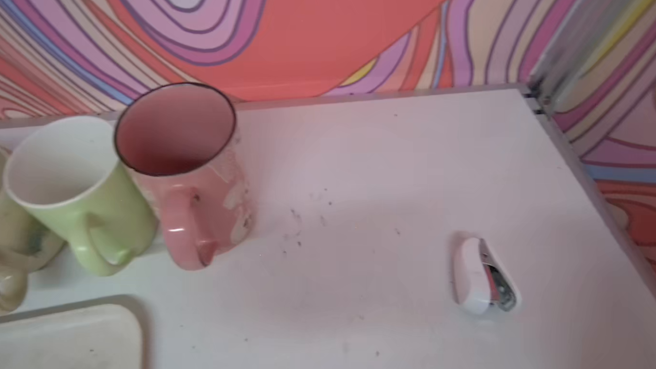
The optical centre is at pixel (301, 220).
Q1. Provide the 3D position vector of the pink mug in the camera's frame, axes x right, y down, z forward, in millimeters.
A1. (-92, -74, 260)

